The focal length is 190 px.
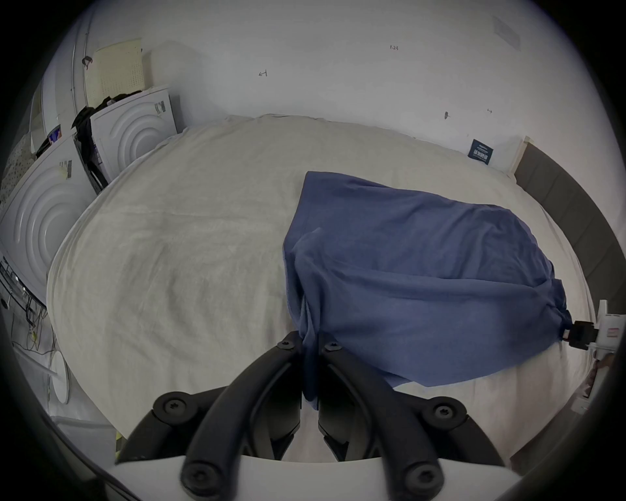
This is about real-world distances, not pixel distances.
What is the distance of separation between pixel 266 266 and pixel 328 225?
9.6 cm

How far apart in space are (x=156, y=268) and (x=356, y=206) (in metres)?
0.299

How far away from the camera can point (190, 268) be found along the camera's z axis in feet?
0.647

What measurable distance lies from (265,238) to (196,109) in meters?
1.280

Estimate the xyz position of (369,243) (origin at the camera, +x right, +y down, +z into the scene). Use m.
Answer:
(0.070, -0.010, 0.225)

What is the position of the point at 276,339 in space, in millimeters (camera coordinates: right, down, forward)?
(-33, 81, 156)

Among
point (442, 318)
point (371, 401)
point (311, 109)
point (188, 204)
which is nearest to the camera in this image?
point (371, 401)

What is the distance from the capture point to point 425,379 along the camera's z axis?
0.419ft

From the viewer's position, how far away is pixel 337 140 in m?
0.501

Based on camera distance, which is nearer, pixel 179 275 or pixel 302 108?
pixel 179 275

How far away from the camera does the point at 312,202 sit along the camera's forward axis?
0.892ft

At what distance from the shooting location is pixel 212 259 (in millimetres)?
208

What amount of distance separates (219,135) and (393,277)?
73.3 cm

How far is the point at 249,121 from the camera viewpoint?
69.8cm

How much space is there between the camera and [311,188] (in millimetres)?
286

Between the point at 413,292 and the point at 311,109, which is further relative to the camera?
the point at 311,109

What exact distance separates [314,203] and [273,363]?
0.234 metres

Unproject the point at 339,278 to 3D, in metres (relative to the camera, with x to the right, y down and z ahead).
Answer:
(0.027, 0.027, 0.184)

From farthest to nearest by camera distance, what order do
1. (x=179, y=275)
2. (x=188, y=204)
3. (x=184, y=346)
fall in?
(x=188, y=204) → (x=179, y=275) → (x=184, y=346)

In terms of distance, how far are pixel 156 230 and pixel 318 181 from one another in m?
0.284

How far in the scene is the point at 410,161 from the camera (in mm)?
445

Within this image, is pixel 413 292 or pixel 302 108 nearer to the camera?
pixel 413 292

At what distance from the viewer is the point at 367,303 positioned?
16.9cm
